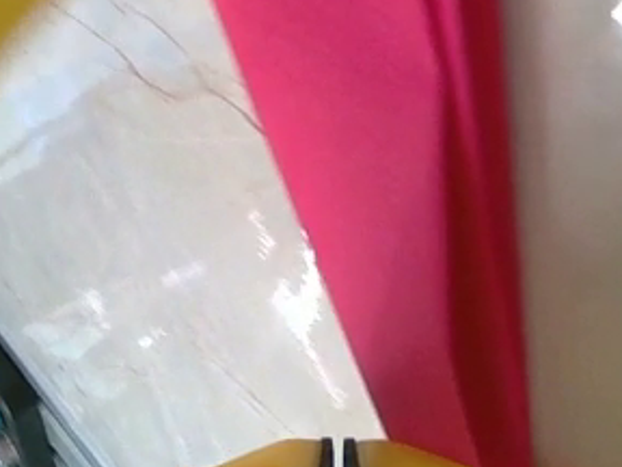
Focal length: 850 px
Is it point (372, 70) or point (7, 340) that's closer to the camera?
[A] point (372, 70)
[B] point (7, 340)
[A]
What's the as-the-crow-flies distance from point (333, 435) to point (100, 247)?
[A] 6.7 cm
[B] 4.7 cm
[A]
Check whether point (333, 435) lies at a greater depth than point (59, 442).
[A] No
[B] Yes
[A]
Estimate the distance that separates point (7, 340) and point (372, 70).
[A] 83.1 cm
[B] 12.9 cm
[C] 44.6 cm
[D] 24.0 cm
[D]
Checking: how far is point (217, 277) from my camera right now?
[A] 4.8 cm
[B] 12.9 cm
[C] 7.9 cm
[B]
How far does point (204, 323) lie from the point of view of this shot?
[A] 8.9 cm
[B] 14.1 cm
[B]
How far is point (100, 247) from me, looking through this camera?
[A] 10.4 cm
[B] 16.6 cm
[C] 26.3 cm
[B]
